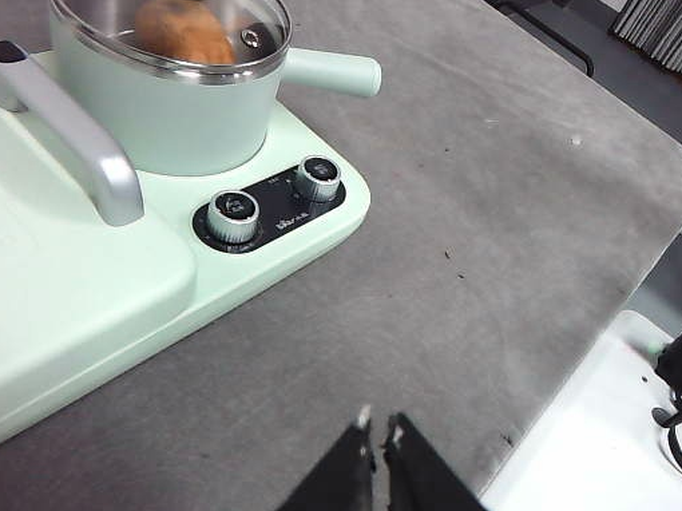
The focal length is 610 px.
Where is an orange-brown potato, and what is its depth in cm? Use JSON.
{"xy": [178, 28], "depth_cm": 41.0}
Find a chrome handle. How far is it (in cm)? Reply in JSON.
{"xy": [12, 80], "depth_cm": 34.2}
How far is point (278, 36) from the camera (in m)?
0.430
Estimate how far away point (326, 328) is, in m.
0.465
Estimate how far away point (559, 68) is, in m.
0.904
